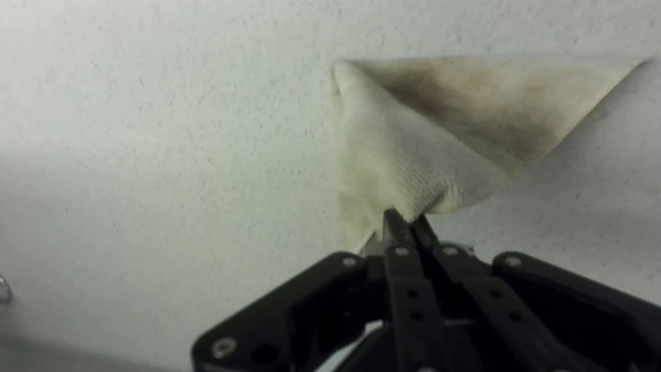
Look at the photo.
**depth check: the spot at pixel (78, 33) beyond the spot at pixel (438, 330)? Reply YES or NO.**
YES.

**The spot at pixel (182, 150) from the spot at pixel (320, 184), distance? Use centimetres.**
14.7

**Camera distance of the spot at pixel (336, 196)? Use centimetres.**
35.5

**So how far away from us is the spot at pixel (611, 121) in this picture? Use centimetres.**
27.2

**The spot at pixel (78, 33) is how far from the spot at pixel (51, 258)? Use centimetres.**
31.8

